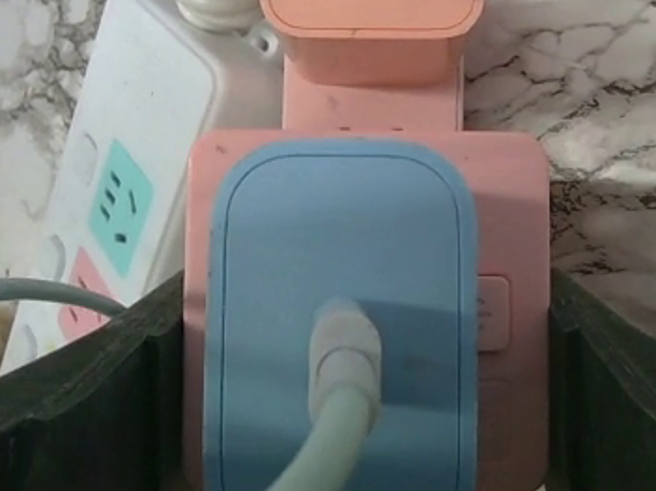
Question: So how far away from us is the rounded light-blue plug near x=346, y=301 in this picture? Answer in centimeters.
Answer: 9.8 cm.

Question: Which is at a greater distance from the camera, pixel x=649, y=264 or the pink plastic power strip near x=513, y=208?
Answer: Pixel x=649, y=264.

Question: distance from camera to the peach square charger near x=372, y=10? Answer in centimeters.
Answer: 13.5 cm.

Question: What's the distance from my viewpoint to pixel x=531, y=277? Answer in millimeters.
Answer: 118 mm.

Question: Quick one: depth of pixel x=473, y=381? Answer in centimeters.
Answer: 9.7 cm.

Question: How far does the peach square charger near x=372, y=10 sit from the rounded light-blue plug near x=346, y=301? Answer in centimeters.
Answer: 6.3 cm.

